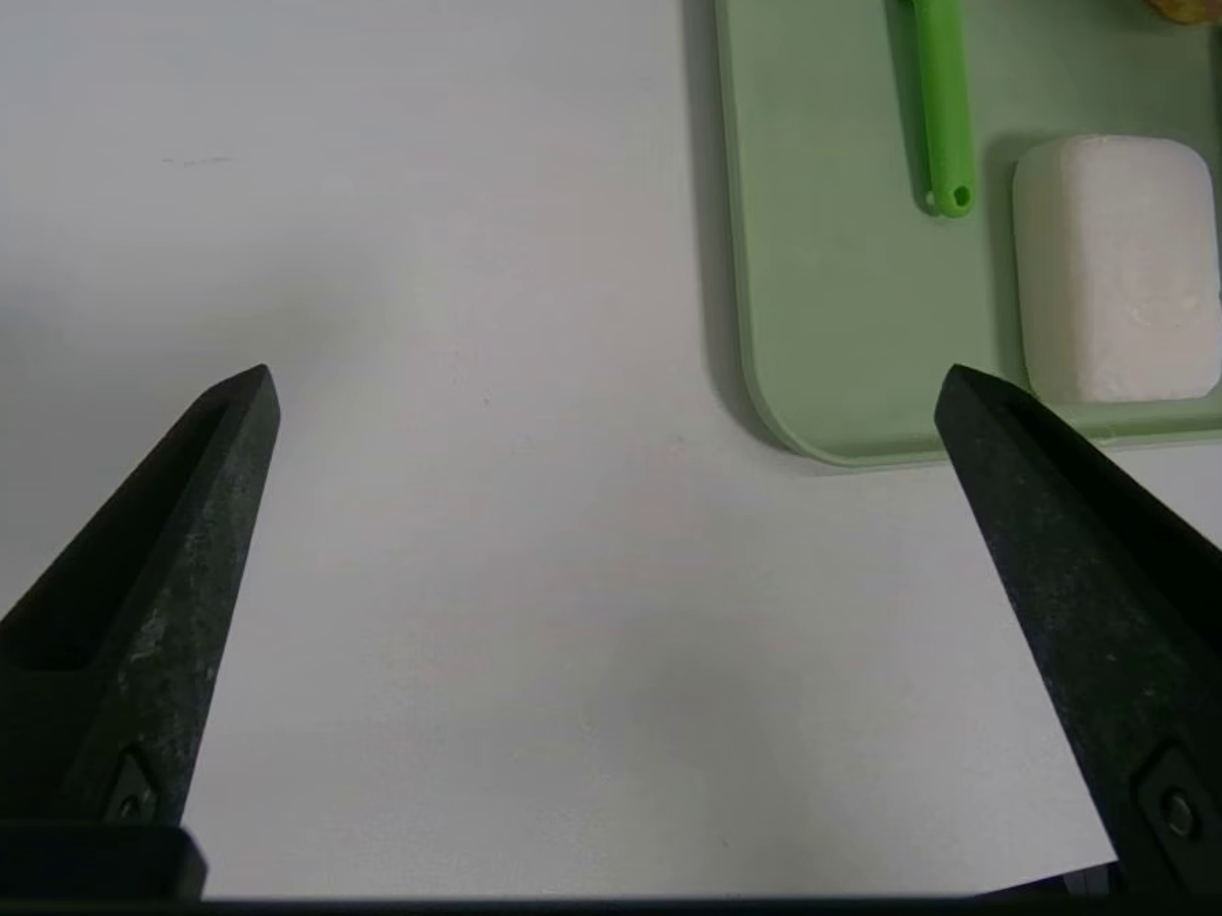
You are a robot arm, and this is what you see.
### The soap @ (x=1112, y=192) less wide than 3.7 centimetres? Write 1 for yes and 0 for no.
0

